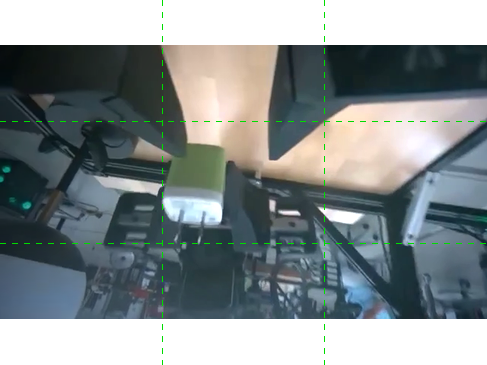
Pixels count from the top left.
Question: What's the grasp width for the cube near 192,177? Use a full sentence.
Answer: In reality, the cube near 192,177 is 33 mm wide.

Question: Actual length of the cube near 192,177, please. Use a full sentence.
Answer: In real life, the cube near 192,177 is about 49 mm long.

